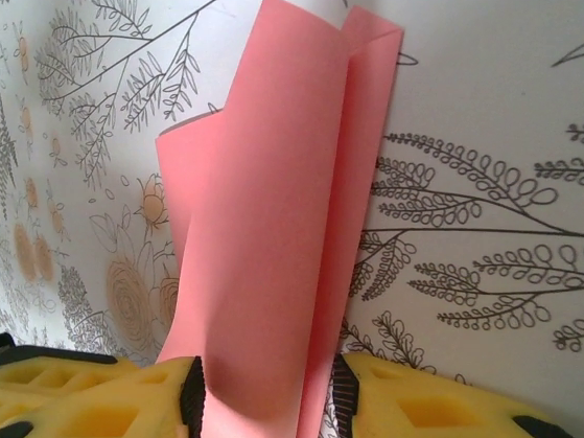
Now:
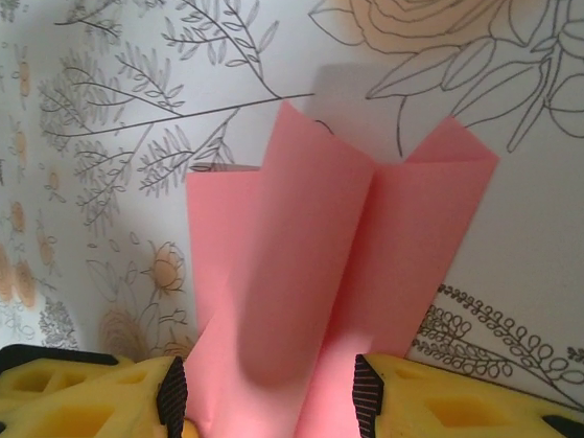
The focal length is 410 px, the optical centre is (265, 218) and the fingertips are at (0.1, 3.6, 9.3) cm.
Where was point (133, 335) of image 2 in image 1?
[133, 281]
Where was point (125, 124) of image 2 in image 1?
[106, 67]
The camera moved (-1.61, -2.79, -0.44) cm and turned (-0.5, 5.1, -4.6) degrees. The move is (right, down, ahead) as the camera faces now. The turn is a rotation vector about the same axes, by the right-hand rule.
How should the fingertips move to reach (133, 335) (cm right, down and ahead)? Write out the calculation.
In image 1: (133, 281)
Lens distortion: small
Corrected for the turn = (133, 281) rotated by (0.5, -5.1, 4.6) degrees = (87, 267)
Disparity in y = 267 - 335 = -68 px
Pixels from centre = 267 - 218 = 49 px
Depth = (focal length * move down - pixels from centre * move ahead) / disparity = (410 * (-2.79) - 49 * (-0.44)) / (-68) = (-1143.9 - (-21.56)) / (-68) = -1122.34 / (-68) = 16.5 cm
Right of the camera = (x - centre x) * depth / focal length = (133 - 265) * 16.5 / 410 = -5.3 cm
Down from the camera = (y - centre y) * depth / focal length = (335 - 218) * 16.5 / 410 = 4.7 cm
From the fingertips = (right, down, depth) - fingertips = (-5.3, 4.7, 16.5) - (0.1, 3.6, 9.3) = (-5.4, 1.1, 7.2) cm
Would the fingertips close on that exact spot? no
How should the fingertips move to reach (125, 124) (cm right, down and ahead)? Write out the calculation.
In image 1: (106, 67)
Lens distortion: small
Corrected for the turn = (106, 67) rotated by (0.5, -5.1, 4.6) degrees = (75, 43)
Disparity in y = 43 - 124 = -81 px
Pixels from centre = 43 - 218 = -175 px
Depth = (focal length * move down - pixels from centre * move ahead) / disparity = (410 * (-2.79) - (-175) * (-0.44)) / (-81) = (-1143.9 - 77) / (-81) = -1220.9 / (-81) = 15.1 cm
Right of the camera = (x - centre x) * depth / focal length = (125 - 265) * 15.1 / 410 = -5.2 cm
Down from the camera = (y - centre y) * depth / focal length = (124 - 218) * 15.1 / 410 = -3.5 cm
From the fingertips = (right, down, depth) - fingertips = (-5.2, -3.5, 15.1) - (0.1, 3.6, 9.3) = (-5.3, -7.1, 5.8) cm
Would the fingertips close on that exact spot? no
